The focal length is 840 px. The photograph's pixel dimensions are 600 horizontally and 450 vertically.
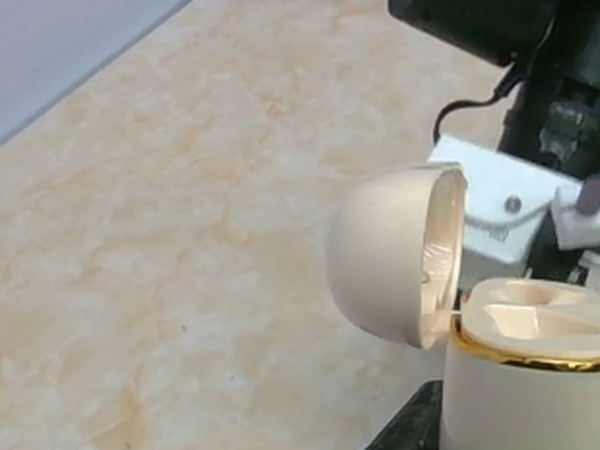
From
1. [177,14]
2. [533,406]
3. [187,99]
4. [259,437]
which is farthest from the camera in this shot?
[177,14]

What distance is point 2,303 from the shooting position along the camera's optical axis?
22.90 inches

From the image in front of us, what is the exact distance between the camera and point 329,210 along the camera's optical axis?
1.976ft

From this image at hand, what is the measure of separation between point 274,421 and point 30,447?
0.420ft

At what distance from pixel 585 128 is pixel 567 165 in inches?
0.67

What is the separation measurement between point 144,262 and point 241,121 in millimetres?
170

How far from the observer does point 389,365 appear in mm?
482

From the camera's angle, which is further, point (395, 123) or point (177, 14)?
point (177, 14)

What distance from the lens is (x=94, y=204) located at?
65.0 cm

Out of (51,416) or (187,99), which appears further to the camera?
(187,99)

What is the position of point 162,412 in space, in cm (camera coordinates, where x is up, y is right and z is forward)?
(-10.4, -7.3, 48.7)

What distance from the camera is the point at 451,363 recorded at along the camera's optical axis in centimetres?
9.7

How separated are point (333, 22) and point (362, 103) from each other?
153 millimetres

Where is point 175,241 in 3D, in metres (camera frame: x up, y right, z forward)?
(-0.012, -0.079, 0.603)

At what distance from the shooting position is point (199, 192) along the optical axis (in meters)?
0.64

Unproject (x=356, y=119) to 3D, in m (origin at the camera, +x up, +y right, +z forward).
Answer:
(0.084, 0.047, 0.688)

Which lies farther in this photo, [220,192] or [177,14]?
[177,14]

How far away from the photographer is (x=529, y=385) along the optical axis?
3.49 inches

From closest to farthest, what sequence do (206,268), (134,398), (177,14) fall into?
(134,398), (206,268), (177,14)

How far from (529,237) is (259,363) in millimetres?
261

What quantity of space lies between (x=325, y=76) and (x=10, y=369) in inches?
13.83

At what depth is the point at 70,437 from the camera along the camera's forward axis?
48.6cm

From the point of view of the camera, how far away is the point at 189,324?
1.763 ft
